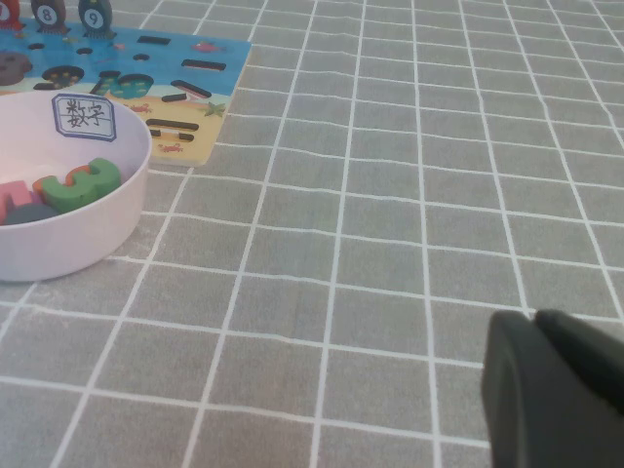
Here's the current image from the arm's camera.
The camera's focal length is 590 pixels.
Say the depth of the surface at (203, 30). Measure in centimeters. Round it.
52cm

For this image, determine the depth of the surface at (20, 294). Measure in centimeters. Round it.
29cm

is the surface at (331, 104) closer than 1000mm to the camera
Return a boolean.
True

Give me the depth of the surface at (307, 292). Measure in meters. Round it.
0.30m

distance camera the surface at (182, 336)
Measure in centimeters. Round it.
27cm

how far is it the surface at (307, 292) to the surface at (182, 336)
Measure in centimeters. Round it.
7cm

